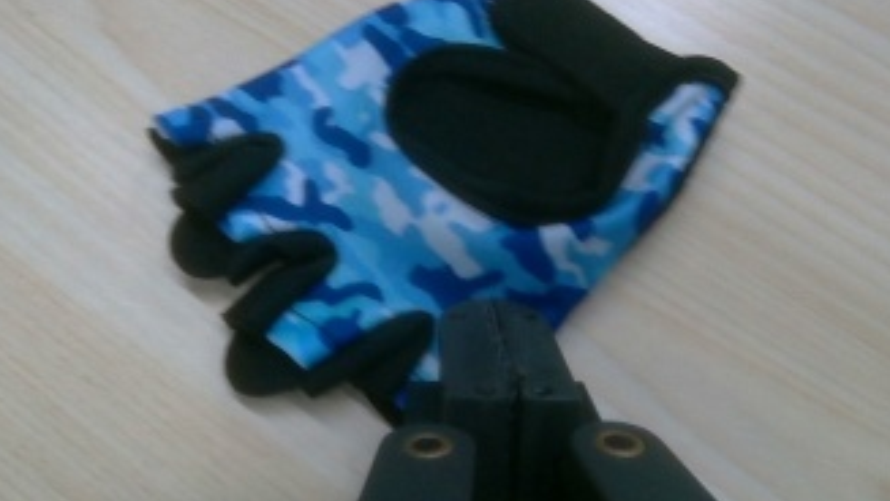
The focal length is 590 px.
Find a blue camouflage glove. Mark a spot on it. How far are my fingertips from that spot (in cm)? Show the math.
Where the fingertips would meet: pixel (478, 342), depth ≈ 11.2 cm
Blue camouflage glove: pixel (447, 164), depth ≈ 12.4 cm
Ahead = object depth - fingertip depth = 12.4 - 11.2 = 1.2 cm
Right of the fingertips ≈ -0.5 cm
Down from the fingertips ≈ -3.6 cm
Distance = sqrt(ahead^2 + right^2 + down^2) = sqrt(1.2^2 + (-0.5)^2 + (-3.6)^2) = 3.8 cm
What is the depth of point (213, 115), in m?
0.124
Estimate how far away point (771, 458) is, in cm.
12.4
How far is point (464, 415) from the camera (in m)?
0.076
